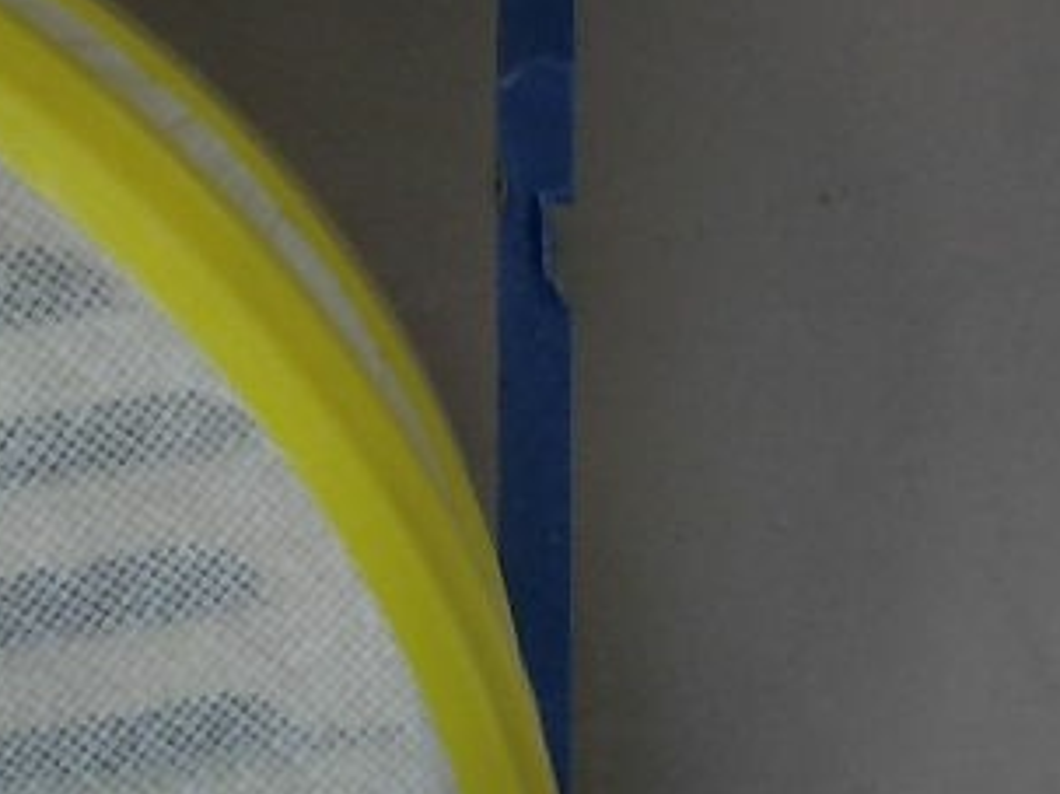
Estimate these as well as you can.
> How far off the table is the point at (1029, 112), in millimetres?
around 0 mm
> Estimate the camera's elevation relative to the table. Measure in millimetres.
around 210 mm
